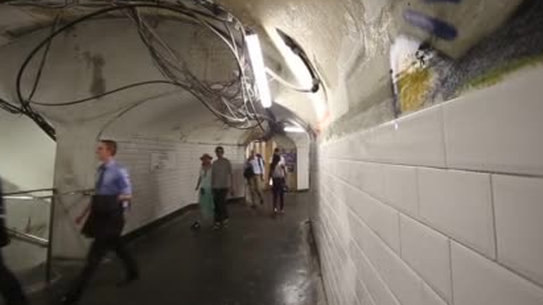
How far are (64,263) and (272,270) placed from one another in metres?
3.08

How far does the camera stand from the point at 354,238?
183 cm

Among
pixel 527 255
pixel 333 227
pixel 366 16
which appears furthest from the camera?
pixel 333 227

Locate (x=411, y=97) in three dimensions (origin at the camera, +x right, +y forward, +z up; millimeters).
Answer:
(471, 982, 193)

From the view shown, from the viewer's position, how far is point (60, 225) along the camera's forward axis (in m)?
4.42

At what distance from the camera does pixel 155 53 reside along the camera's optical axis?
144 inches

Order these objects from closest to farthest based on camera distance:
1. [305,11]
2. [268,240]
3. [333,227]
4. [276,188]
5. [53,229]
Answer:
[305,11], [333,227], [53,229], [268,240], [276,188]

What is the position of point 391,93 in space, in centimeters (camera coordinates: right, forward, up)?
(49, 118, 25)

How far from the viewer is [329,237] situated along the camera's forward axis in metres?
3.09

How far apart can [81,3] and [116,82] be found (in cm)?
124

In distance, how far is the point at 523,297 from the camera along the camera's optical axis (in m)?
0.54

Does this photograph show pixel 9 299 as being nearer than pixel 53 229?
Yes

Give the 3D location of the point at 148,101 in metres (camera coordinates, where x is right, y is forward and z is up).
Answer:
(-2.10, 4.82, 0.90)

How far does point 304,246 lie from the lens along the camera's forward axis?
5620mm

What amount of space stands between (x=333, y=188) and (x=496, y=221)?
2.24 metres

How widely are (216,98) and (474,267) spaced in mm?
4297

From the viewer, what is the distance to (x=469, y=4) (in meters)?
0.66

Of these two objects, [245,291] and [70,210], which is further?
[70,210]

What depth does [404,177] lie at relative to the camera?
1037mm

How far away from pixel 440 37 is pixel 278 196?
8.42m

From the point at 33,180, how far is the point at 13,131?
124 centimetres

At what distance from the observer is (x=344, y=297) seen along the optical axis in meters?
2.17

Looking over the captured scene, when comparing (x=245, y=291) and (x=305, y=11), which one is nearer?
(x=305, y=11)
